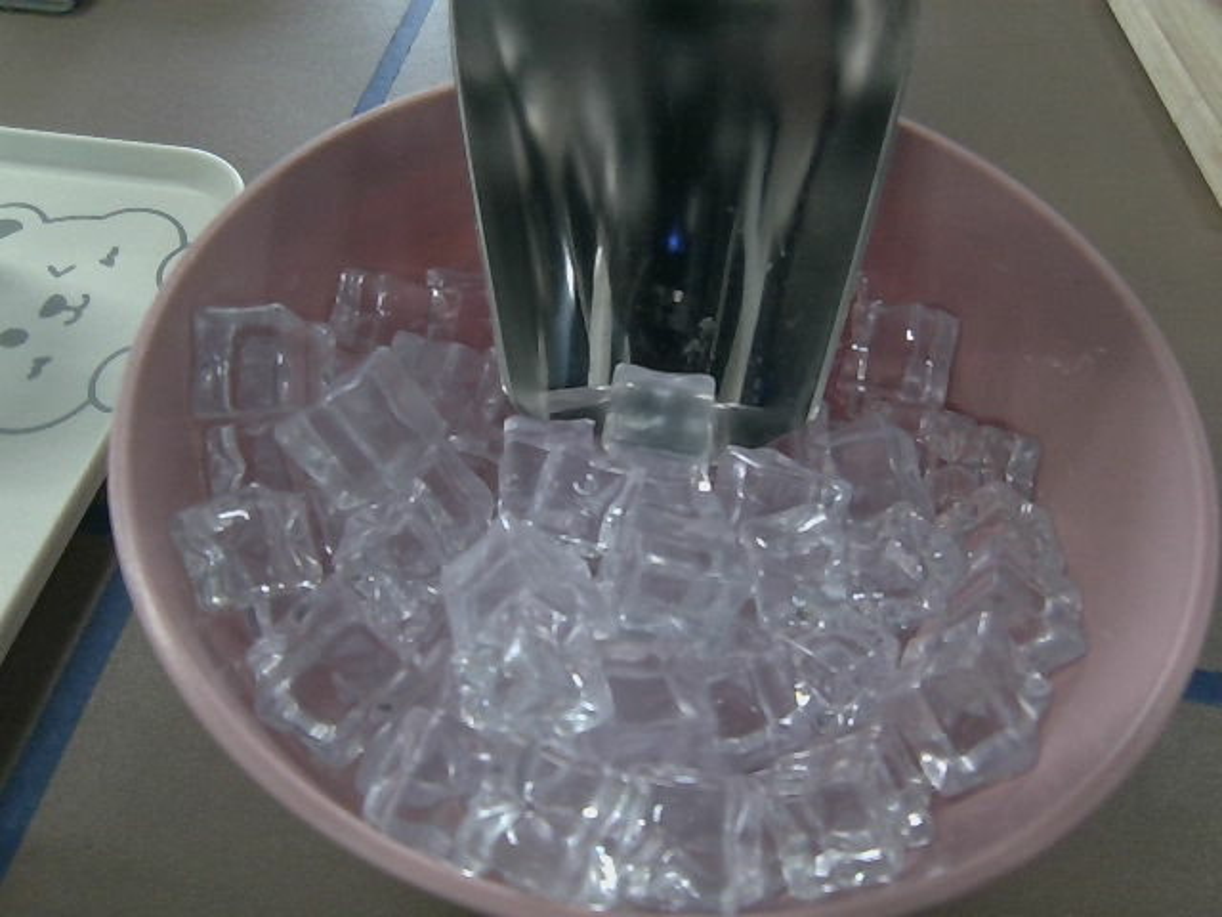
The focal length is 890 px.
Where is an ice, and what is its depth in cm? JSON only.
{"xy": [264, 362], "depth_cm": 18.9}
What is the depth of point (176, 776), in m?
0.21
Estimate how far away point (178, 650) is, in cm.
13.2
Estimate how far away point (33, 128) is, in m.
0.35
